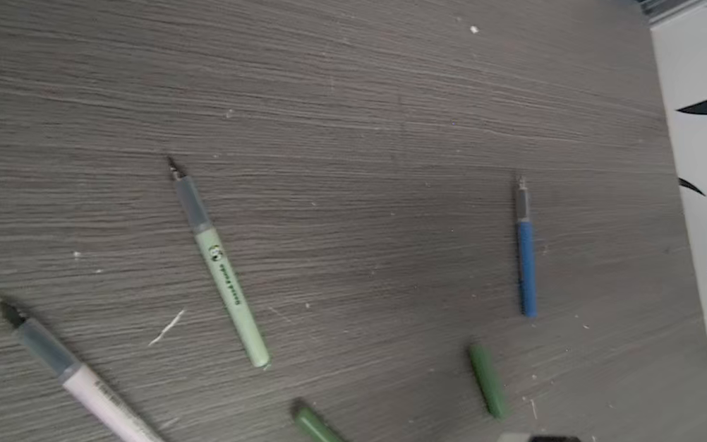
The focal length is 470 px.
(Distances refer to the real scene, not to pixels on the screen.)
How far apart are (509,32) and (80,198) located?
414mm

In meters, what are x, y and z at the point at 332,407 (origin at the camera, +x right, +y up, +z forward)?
(-0.012, -0.112, 0.310)

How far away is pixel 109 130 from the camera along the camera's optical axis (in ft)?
0.871

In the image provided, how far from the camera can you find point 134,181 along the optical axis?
0.879 feet

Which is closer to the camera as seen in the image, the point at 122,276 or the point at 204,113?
the point at 122,276

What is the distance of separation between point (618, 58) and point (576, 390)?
411 millimetres

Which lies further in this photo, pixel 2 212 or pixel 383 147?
pixel 383 147

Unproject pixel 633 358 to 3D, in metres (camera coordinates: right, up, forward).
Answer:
(0.313, -0.142, 0.508)

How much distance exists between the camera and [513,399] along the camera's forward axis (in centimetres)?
39.8

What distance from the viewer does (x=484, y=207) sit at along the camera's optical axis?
41.6 centimetres

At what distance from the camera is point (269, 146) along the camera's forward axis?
1.029ft

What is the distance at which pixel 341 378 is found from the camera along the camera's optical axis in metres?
0.317

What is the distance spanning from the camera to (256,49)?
319mm

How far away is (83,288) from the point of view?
0.249 m

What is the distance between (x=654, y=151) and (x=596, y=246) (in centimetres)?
21.6

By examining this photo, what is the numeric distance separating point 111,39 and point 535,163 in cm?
37.6

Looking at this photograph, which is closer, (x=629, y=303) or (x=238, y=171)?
(x=238, y=171)

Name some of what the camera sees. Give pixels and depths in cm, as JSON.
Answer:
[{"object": "blue pen", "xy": [525, 249], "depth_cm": 42.3}]
